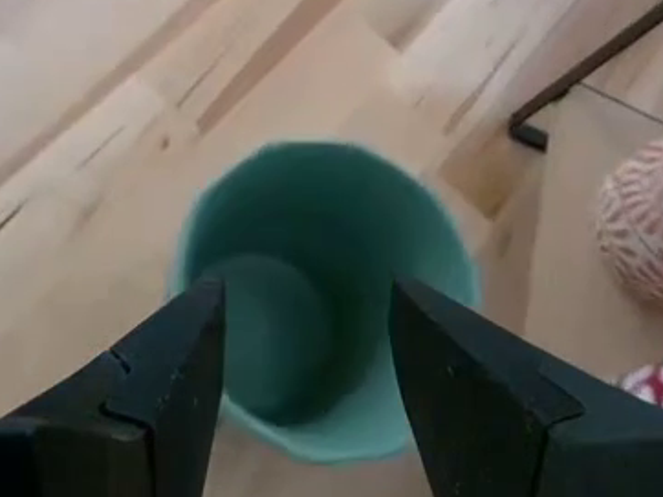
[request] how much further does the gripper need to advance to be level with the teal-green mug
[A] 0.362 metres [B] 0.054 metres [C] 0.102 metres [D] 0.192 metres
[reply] [C]
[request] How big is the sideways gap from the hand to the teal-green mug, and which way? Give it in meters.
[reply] 0.010 metres right
